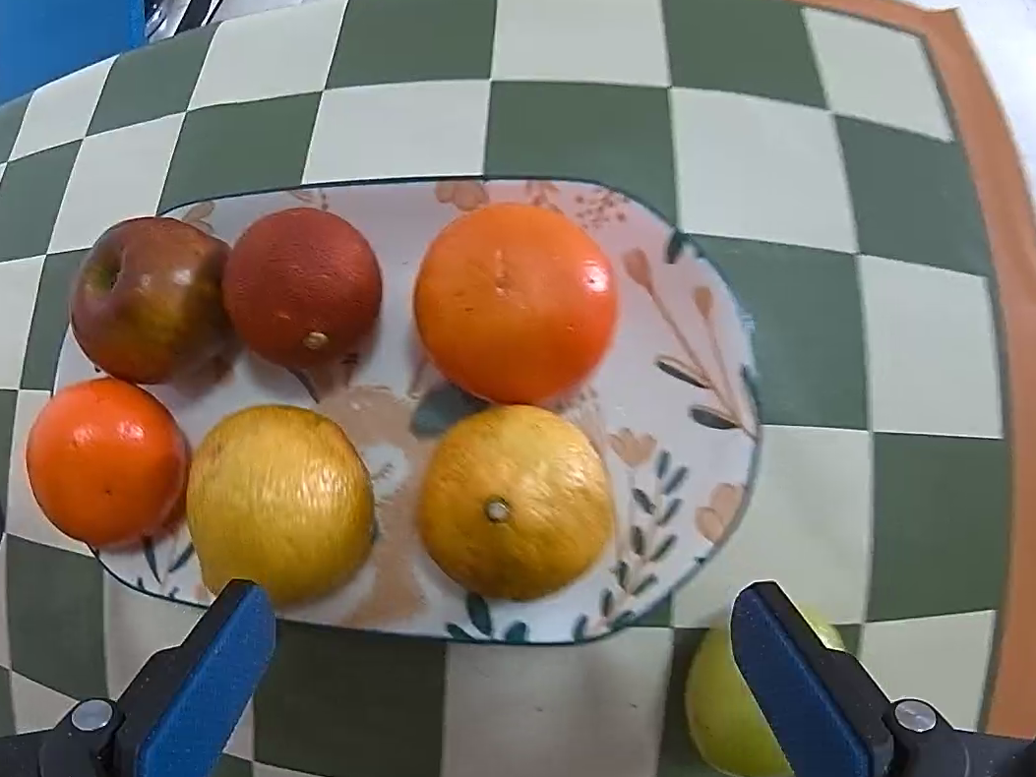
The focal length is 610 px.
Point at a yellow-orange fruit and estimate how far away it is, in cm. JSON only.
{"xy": [516, 505], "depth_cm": 14.9}
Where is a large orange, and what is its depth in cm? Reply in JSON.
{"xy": [516, 303], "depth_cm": 16.5}
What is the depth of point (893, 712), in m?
0.068
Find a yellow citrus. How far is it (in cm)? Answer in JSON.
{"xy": [279, 505], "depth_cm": 16.5}
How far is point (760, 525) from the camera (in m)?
0.203
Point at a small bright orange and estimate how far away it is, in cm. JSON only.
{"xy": [107, 460], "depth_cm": 16.9}
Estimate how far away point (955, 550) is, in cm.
19.3
